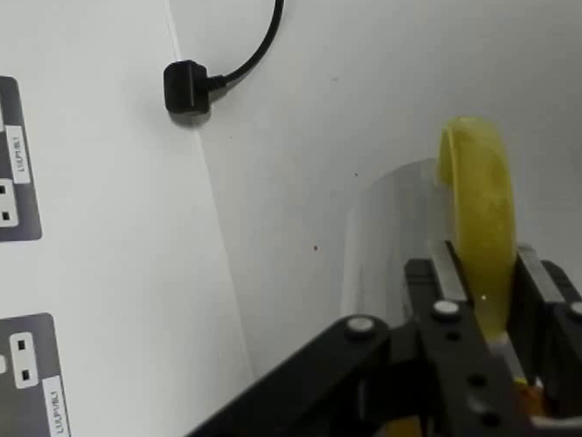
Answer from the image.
(1) how wide would u say the black plug at x=188, y=84 is
Report lengths in cm.
Solution: 4.8cm
(2) What's the depth to the black plug at x=188, y=84? Report lengths in cm.
Solution: 55.8cm
